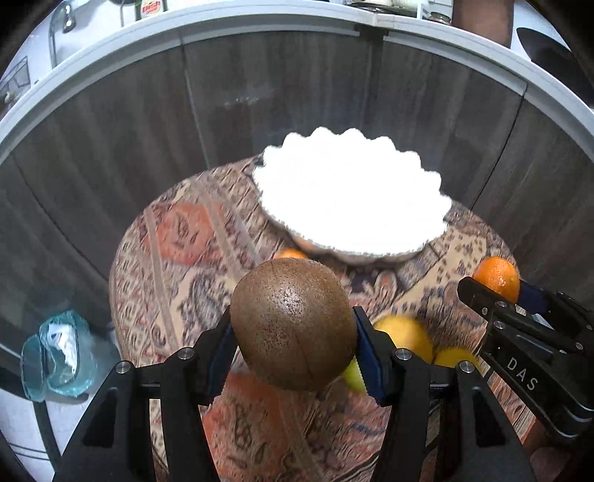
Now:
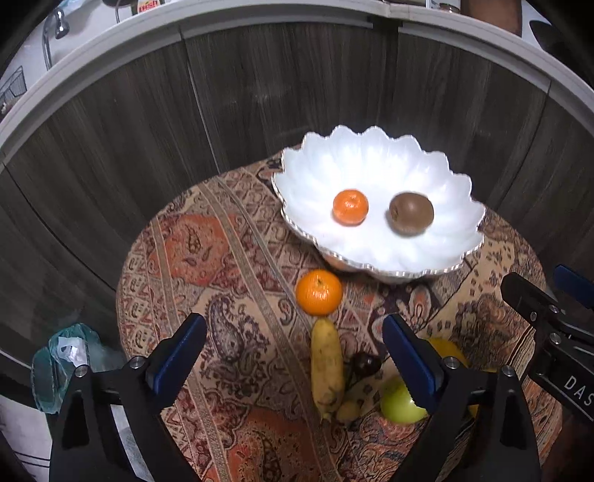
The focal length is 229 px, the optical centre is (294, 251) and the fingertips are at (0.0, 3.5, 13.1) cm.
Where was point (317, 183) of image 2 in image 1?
[295, 178]
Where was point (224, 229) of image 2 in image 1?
[210, 216]
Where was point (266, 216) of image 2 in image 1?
[249, 206]
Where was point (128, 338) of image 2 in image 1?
[119, 312]
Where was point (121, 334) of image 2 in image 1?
[113, 310]
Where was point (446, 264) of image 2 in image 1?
[405, 248]
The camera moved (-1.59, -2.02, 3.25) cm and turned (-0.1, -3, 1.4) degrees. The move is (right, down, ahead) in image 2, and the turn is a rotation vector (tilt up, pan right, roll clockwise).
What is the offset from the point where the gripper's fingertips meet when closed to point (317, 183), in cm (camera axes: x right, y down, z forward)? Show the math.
In image 1: (295, 178)
Lens distortion: too large to triangulate
Estimated depth ≈ 32.0 cm
Right of the camera ≈ 3.5 cm
Down from the camera ≈ -9.9 cm
From the fingertips = (right, down, depth) - fingertips = (3.5, -9.9, 32.0) - (0.0, 3.5, 13.1) = (3.5, -13.4, 18.9) cm
Would closing now pinch that exact spot? no
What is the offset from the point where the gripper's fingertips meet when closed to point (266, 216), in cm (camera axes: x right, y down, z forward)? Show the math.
In image 1: (249, 206)
Lens distortion: small
Without the rotation = (249, 206) rotated by (0.1, 3, -1.4) degrees = (260, 207)
Disparity in y = 207 - 216 = -9 px, too small to triangulate
Estimated depth ≈ 31.9 cm
Right of the camera = (x - centre x) × depth / focal length = (266 - 294) × 31.9 / 229 = -3.9 cm
Down from the camera = (y - centre y) × depth / focal length = (216 - 251) × 31.9 / 229 = -4.9 cm
From the fingertips = (right, down, depth) - fingertips = (-3.9, -4.9, 31.9) - (0.0, 3.5, 13.1) = (-3.9, -8.4, 18.8) cm
Would closing now pinch that exact spot? no
